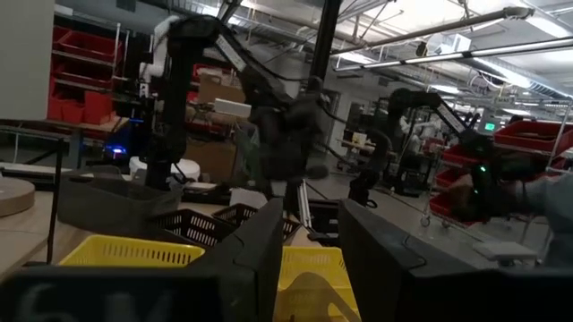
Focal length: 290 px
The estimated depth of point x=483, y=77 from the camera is 4654 mm.
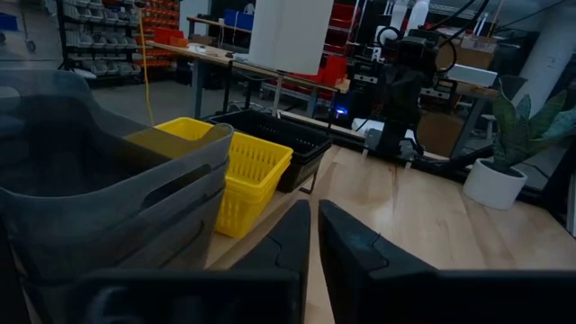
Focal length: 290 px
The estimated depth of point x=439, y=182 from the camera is 660 mm.
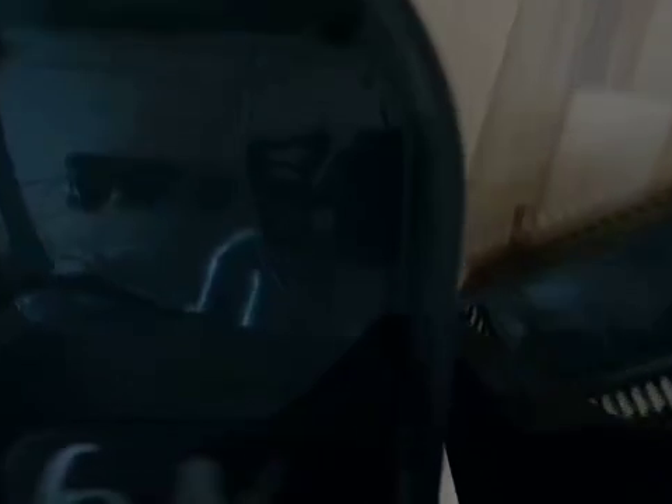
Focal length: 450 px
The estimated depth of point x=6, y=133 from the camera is 173 mm.
